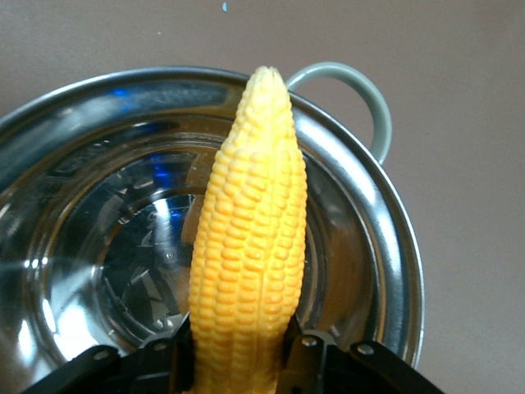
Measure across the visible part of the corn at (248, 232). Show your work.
True span ≈ 4.2 cm
Edge pixels: (198, 226), (305, 239)
Span in pixels = √((305 − 198)² + (239 − 226)²) = 108 px
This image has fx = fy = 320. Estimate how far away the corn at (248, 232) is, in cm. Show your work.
Depth = focal length × true span / span in pixels = 320 × 4.2 / 108 = 12.4 cm
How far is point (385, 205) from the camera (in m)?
0.17
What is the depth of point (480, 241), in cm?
35.1
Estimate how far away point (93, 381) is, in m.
0.10
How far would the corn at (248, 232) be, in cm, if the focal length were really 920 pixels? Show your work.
Depth = focal length × true span / span in pixels = 920 × 4.2 / 108 = 35.8 cm
